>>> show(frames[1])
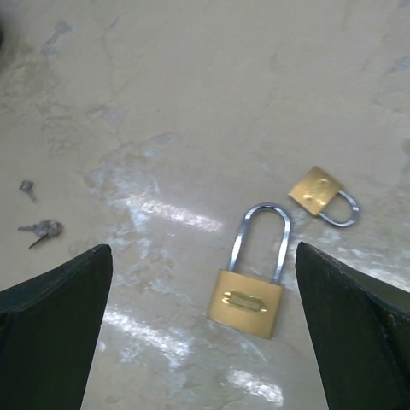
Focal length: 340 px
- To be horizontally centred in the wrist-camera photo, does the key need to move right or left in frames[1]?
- right
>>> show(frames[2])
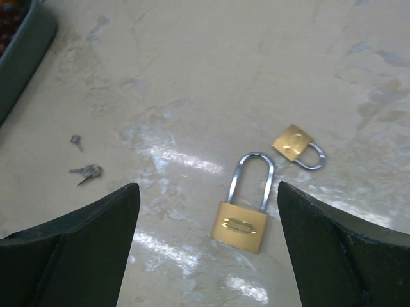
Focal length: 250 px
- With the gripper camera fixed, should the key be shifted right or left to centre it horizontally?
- right
